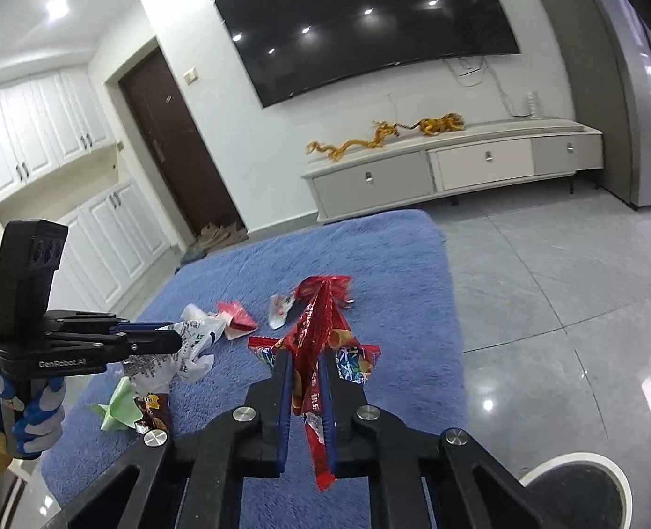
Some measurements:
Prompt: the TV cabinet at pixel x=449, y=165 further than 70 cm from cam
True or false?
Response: true

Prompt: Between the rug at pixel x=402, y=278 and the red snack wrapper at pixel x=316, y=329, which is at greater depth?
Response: the rug

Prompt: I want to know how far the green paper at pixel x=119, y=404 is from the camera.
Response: 24.5 cm

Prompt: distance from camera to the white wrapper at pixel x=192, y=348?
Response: 19.5 cm

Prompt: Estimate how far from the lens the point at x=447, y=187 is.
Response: 132.9 cm

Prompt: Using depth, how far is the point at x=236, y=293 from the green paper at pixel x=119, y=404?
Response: 25.0 cm

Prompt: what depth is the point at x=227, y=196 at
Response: 241.2 cm

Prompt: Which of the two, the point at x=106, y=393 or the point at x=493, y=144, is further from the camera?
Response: the point at x=493, y=144

